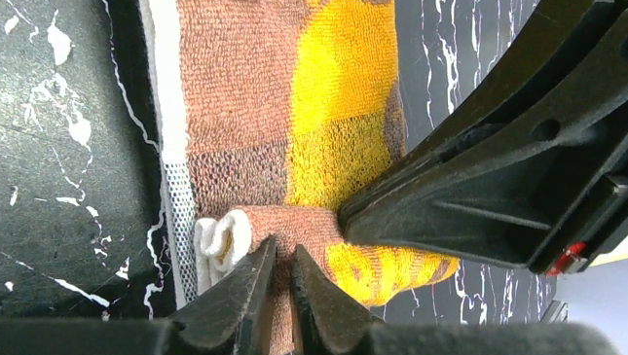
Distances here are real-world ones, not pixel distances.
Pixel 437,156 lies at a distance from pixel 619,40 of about 64 millimetres.
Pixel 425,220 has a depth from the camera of 169 millimetres.
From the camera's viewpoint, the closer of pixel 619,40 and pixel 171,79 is pixel 171,79.
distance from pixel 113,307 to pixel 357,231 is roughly 91 millimetres
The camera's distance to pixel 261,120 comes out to 143 millimetres.
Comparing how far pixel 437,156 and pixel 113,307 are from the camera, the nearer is pixel 113,307.
